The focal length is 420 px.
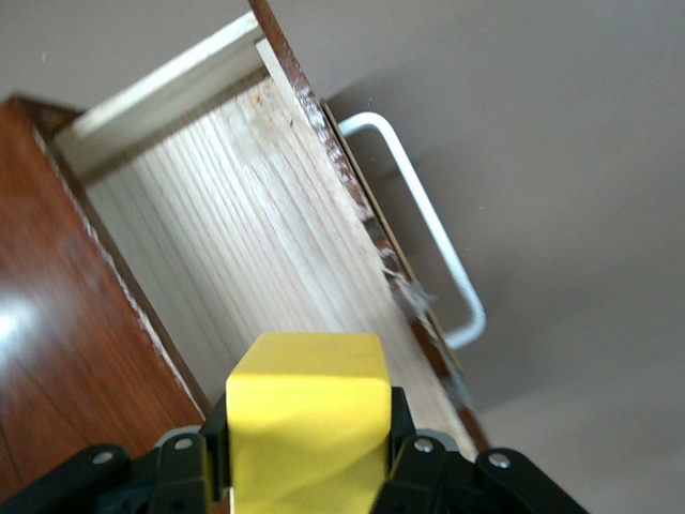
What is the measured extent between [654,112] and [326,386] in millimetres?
417

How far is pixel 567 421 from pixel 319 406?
0.408 meters

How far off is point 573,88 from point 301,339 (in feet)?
1.212

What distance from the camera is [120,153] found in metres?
0.315

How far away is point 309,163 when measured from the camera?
1.001 ft

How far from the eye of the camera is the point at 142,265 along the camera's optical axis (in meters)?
0.330

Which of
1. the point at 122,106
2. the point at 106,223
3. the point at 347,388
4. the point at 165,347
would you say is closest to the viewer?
the point at 347,388

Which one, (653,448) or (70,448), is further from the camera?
(653,448)

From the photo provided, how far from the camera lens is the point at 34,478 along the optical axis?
10.47 inches

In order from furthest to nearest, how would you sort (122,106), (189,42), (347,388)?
1. (189,42)
2. (122,106)
3. (347,388)

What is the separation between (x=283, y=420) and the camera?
12.5 cm

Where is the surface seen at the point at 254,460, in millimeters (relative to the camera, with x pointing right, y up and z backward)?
(-28, -62, -127)

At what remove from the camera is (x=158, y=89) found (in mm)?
264

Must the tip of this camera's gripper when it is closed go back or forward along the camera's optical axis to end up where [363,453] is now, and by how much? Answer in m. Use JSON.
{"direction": "back", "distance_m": 0.038}

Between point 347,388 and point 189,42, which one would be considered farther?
point 189,42

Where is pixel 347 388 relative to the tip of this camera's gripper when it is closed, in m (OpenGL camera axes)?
(0.011, 0.021, 0.040)

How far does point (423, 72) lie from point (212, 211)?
24.2 centimetres

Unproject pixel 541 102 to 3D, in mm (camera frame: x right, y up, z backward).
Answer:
(184, 147, -387)

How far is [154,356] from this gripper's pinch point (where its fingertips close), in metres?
0.127

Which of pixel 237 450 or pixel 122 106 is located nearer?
pixel 237 450

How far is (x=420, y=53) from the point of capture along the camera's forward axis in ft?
1.301

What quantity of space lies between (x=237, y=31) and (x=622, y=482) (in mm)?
545

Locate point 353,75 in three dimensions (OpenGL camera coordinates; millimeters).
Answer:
(8, 182, -409)

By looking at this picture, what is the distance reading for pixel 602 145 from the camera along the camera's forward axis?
0.384 metres

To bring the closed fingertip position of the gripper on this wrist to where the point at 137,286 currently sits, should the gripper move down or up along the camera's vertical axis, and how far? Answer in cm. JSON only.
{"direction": "up", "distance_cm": 4.2}

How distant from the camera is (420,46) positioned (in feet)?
1.298

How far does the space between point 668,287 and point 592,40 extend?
9.57 inches
